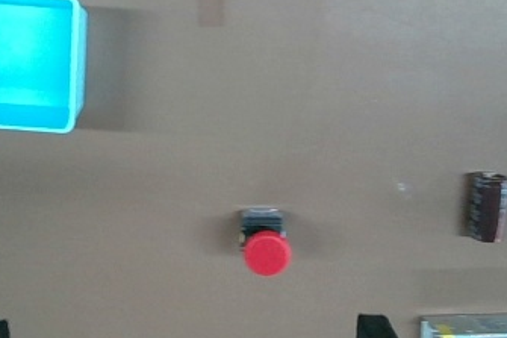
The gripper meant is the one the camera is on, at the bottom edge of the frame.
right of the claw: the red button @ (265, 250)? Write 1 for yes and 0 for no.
1
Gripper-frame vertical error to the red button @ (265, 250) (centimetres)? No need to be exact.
9 centimetres down
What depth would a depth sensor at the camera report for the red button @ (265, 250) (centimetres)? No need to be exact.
50 centimetres
